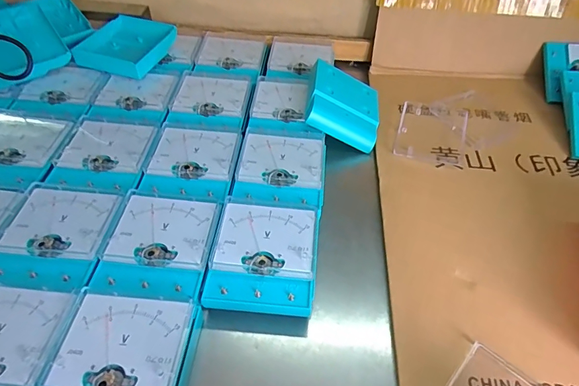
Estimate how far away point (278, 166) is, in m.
0.456
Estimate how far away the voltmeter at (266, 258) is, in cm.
39.7
